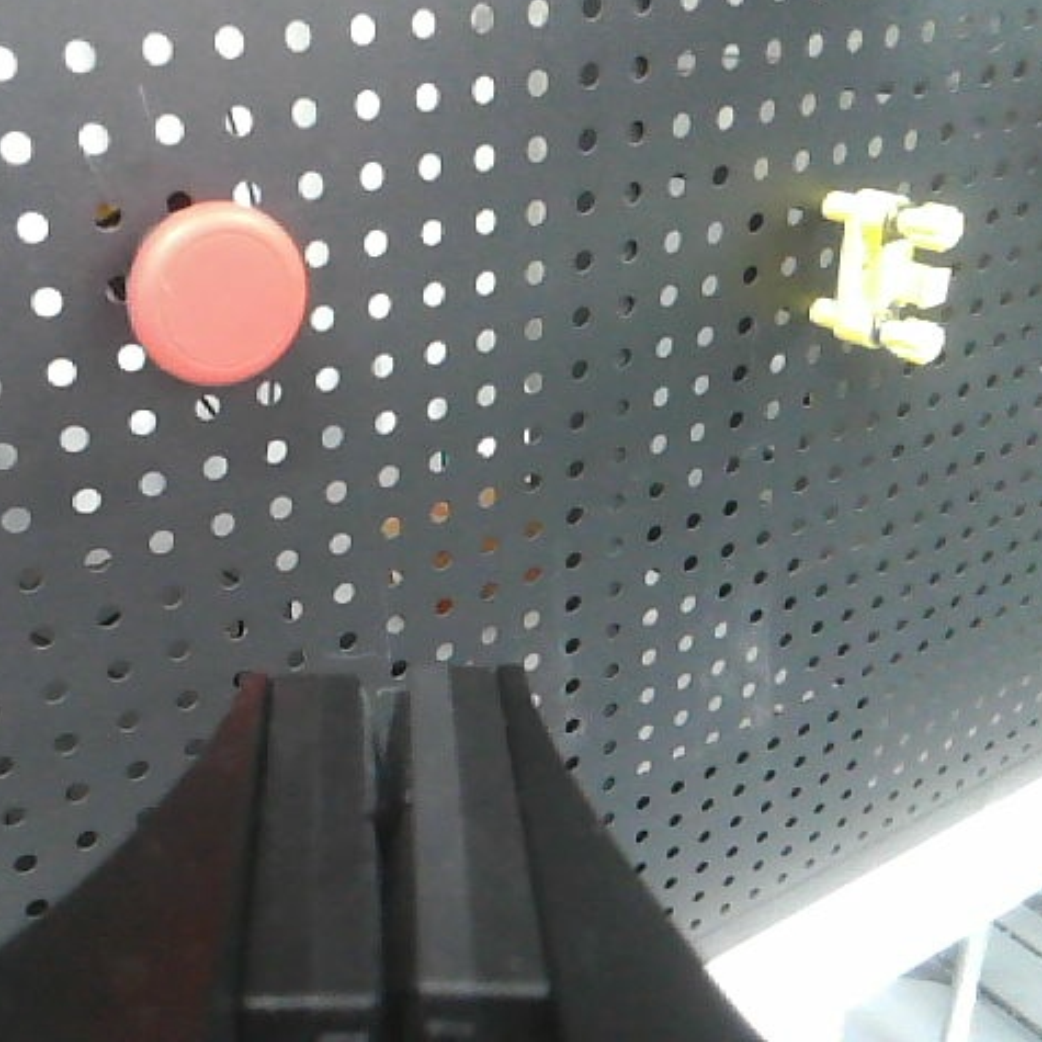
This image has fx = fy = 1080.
From where the picture was taken, the black pegboard at (788, 569) is about 38.9 centimeters away.
The distance separating the yellow clip at (891, 229) and the black pegboard at (788, 569) is roughly 13.3 centimeters.
The width across the red button at (218, 279) works out to 3.8 centimeters.
From where the picture was taken, the red button at (218, 279) is about 22.3 centimeters away.
In this image, the depth of the yellow clip at (891, 229) is roughly 30.4 centimeters.
